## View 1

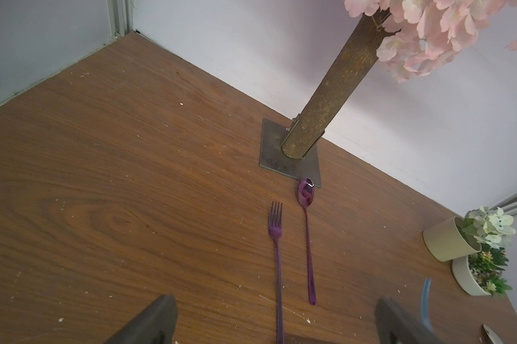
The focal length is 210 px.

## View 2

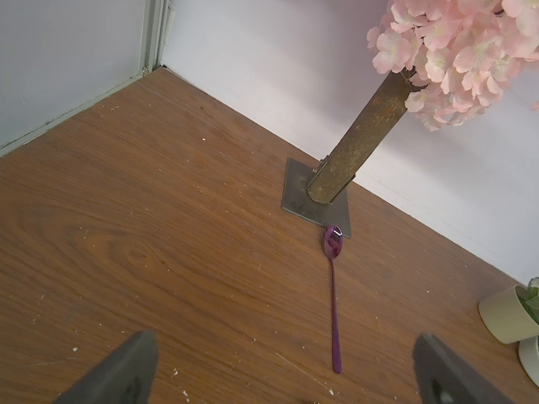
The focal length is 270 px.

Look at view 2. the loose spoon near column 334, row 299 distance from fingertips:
344 mm
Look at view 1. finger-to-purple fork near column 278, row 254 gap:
244 mm
